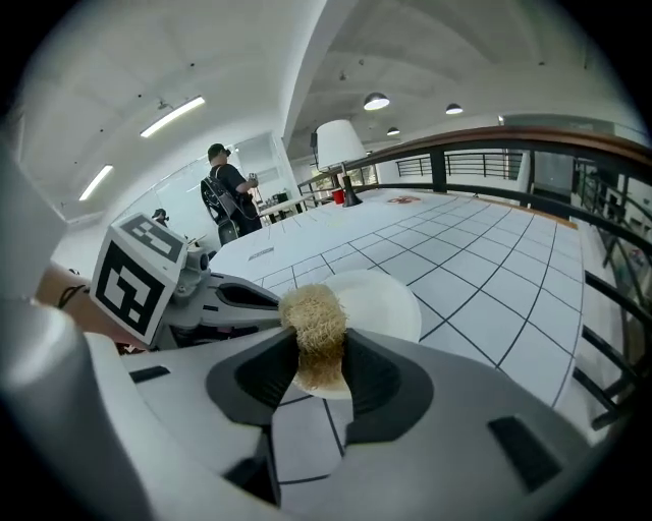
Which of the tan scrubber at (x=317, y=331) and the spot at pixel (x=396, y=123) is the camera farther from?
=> The spot at pixel (x=396, y=123).
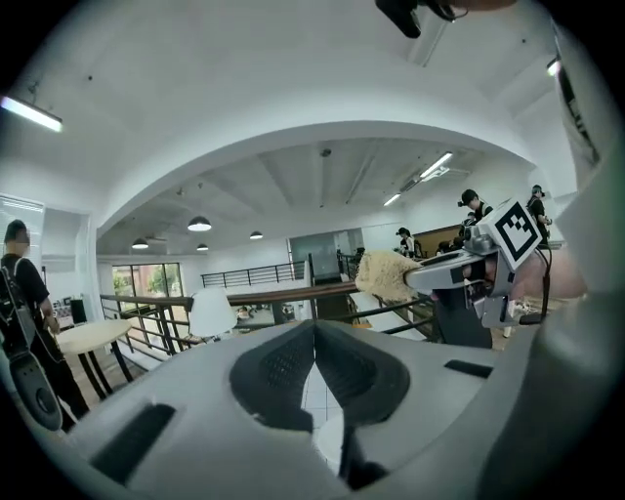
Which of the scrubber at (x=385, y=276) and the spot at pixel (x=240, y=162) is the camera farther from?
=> The spot at pixel (x=240, y=162).
